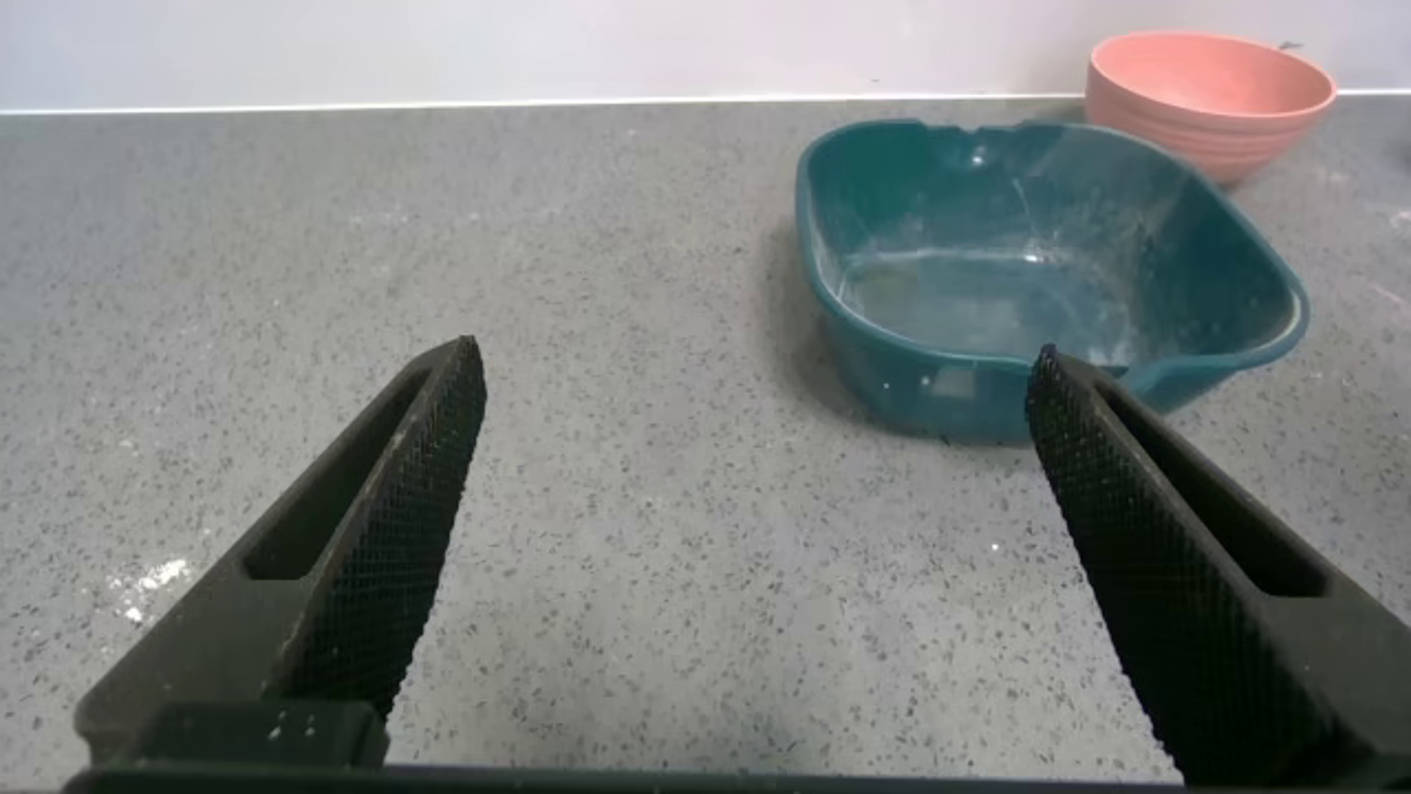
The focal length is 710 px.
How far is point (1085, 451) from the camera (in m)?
0.10
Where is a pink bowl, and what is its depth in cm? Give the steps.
Pixel: (1271, 95)
Edges: (1099, 44), (1296, 138)
Span in pixels = sqrt((1296 - 1099)**2 + (138 - 44)**2) = 218 px
Real span ~ 14.3 cm
Distance = focal length * real span / span in pixels = 710 * 14.3 / 218 = 46.6 cm
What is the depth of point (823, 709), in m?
0.26
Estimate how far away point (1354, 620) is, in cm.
7.2
